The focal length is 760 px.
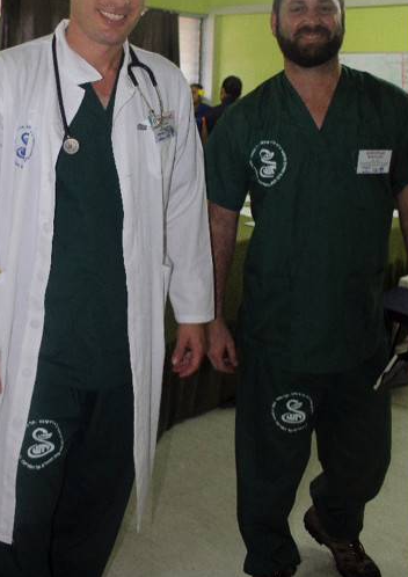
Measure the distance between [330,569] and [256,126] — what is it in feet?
3.06

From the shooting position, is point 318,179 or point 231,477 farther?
point 231,477

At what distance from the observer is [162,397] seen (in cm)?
210

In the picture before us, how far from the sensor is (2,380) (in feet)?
4.14

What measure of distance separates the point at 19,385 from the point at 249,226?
0.53m

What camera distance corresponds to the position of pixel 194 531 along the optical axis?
5.28 feet

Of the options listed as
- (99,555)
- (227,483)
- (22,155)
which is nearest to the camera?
(22,155)

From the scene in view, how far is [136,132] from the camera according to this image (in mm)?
1258

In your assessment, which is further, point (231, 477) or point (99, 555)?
point (231, 477)

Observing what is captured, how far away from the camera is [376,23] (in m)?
1.24

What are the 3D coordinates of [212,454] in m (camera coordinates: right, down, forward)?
(0.02, 0.42, 1.96)

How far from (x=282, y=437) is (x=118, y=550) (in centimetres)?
46

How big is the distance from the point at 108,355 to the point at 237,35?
617 millimetres

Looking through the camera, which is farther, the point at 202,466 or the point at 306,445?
the point at 202,466

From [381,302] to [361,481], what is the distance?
363mm

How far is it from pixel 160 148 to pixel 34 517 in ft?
2.21

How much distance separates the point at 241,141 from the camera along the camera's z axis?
1432mm

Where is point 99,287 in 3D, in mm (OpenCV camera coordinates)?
(-174, -1, 1256)

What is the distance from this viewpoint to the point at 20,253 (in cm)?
121

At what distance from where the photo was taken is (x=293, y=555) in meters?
1.58

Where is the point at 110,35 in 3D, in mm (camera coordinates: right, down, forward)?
(-151, -411, 1218)

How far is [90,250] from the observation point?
124 cm

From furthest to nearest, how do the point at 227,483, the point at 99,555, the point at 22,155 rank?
the point at 227,483 → the point at 99,555 → the point at 22,155
